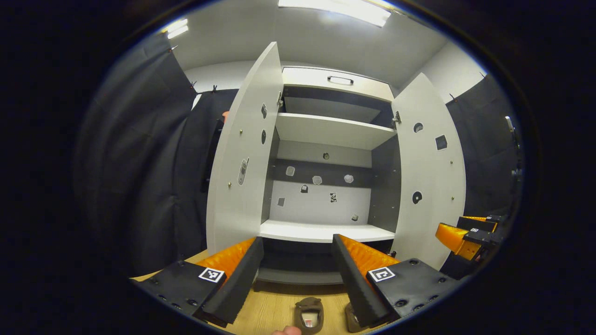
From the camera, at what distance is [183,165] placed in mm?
783

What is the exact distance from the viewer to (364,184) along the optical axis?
2.257 ft

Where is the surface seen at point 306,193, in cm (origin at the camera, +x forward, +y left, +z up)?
(67.9, -4.7, -12.4)

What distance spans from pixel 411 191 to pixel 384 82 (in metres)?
0.574

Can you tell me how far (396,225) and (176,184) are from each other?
1.172 m

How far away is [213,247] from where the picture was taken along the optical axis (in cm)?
16.6

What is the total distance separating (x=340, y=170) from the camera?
69.7 centimetres

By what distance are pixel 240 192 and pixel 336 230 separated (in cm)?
41.9

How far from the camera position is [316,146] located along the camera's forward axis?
70.8 cm

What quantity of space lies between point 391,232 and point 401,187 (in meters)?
0.190

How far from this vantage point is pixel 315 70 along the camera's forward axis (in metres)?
0.512

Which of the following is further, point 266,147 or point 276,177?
point 276,177

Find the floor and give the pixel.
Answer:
(274, 307)

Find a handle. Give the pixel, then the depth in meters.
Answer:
(339, 80), 0.493 meters

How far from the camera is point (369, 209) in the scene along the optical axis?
2.107ft

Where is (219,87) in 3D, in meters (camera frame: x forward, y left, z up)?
(1.009, 0.692, 0.839)

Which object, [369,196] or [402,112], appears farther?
[369,196]

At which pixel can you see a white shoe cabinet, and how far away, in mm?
(325, 231), 500 mm

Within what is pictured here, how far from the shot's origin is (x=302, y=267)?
476 millimetres
